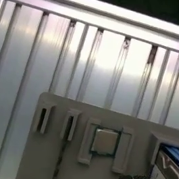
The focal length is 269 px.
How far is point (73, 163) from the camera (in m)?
0.361
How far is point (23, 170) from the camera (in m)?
0.360
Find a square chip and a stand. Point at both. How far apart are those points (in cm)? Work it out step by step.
Square chip: pixel (102, 142), depth ≈ 35.4 cm
Stand: pixel (63, 162), depth ≈ 36.1 cm
Difference in the image plane ≈ 6.1 cm
Depth difference = 36.1 - 35.4 = 0.7 cm
Distance = sqrt(difference in the image plane^2 + depth difference^2) = sqrt(6.1^2 + 0.7^2) = 6.1 cm
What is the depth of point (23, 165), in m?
0.360
